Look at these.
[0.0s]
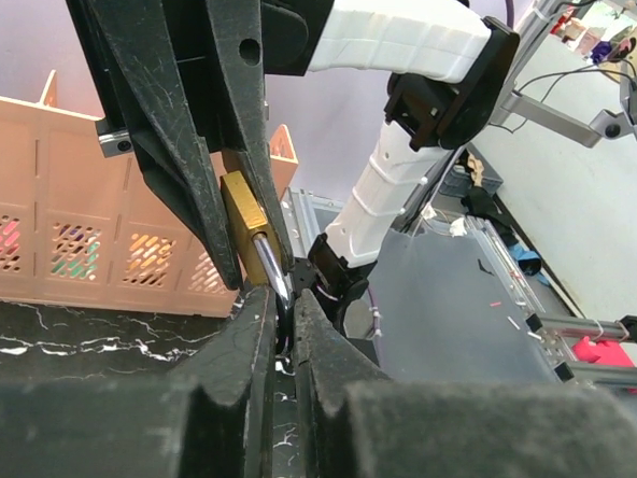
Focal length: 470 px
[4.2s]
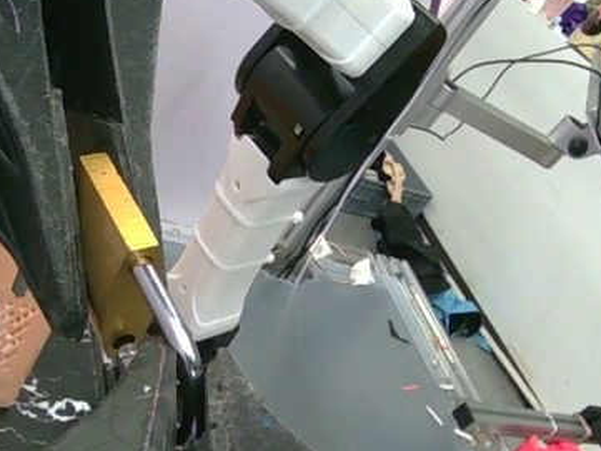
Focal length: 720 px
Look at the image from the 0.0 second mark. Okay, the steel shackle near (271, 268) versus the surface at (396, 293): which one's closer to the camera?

steel shackle near (271, 268)

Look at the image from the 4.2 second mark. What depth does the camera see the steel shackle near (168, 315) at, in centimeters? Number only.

14.0

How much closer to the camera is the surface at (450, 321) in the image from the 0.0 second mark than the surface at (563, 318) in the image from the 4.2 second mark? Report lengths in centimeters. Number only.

179.5

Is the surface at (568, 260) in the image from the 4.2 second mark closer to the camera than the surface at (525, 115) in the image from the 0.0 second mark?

No

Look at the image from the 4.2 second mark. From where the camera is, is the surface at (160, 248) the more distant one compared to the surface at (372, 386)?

No

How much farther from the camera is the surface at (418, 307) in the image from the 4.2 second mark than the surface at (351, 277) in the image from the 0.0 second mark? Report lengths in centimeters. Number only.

54.0

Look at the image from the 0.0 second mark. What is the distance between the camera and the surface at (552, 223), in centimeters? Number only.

266.3

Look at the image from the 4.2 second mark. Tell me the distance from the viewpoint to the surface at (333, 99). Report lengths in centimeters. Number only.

46.4

